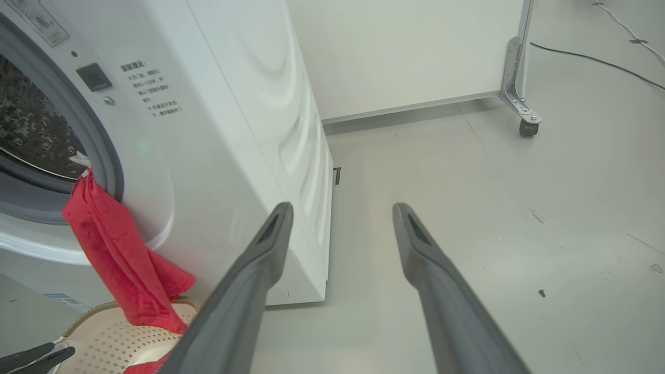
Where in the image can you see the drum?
(30,120)

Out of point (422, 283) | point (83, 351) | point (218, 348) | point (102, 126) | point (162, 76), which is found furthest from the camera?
point (83, 351)

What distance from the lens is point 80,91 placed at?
21.3cm

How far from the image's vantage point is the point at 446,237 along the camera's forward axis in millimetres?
534

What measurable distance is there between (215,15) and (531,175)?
27.87 inches

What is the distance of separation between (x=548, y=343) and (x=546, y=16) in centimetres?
179.0

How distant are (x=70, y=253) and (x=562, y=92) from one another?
1.33 metres

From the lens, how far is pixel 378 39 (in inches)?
27.06

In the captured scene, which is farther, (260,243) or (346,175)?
(346,175)

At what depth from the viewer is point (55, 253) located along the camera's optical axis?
378mm

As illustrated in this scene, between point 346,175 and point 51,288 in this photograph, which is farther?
point 346,175

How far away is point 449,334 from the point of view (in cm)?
5.9

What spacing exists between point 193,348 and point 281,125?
340mm

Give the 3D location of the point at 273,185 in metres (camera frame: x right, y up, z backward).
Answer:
(-0.071, 0.003, -0.312)

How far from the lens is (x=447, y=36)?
2.205 feet

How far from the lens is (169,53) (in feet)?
0.58

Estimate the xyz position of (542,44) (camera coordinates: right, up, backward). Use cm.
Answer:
(97.7, 66.7, -113.2)

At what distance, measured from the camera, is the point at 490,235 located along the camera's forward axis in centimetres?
51.7
